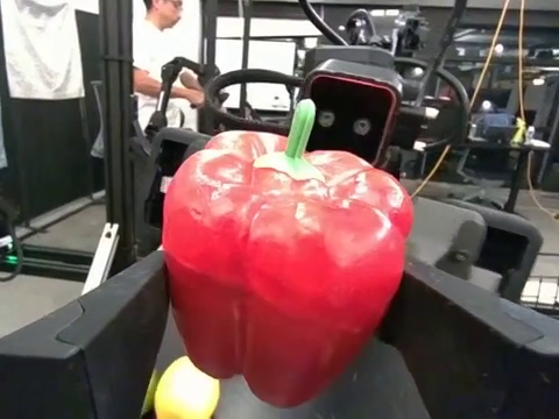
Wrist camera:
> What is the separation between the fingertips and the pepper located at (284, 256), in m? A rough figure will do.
about 0.03 m
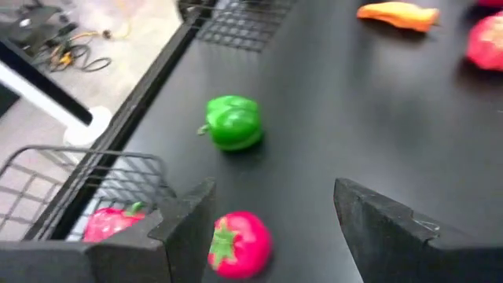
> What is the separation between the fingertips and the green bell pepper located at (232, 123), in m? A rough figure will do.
about 0.24 m
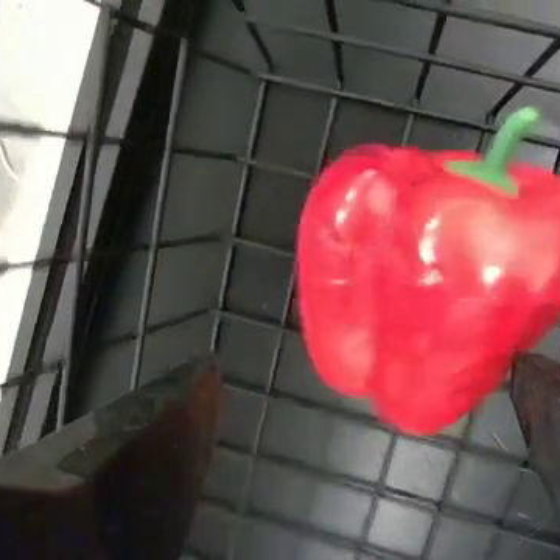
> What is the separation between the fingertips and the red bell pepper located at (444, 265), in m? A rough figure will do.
about 0.03 m
